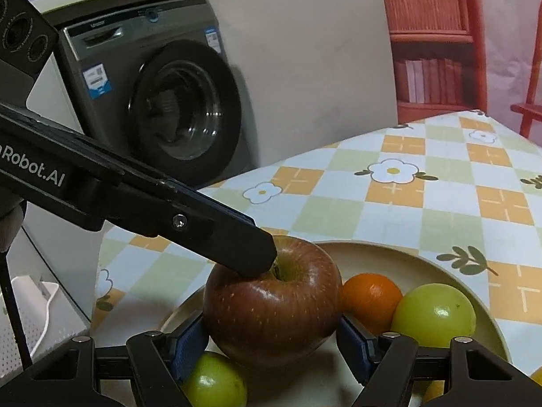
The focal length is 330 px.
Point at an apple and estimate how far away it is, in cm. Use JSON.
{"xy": [269, 320], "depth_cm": 11.7}
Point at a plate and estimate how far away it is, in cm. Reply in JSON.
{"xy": [321, 380], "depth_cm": 16.7}
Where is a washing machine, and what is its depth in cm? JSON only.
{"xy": [149, 76], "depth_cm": 77.7}
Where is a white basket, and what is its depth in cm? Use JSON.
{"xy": [50, 320], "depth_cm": 50.9}
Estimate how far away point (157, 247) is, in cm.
30.6
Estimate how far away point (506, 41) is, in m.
0.449
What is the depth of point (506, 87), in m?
0.512
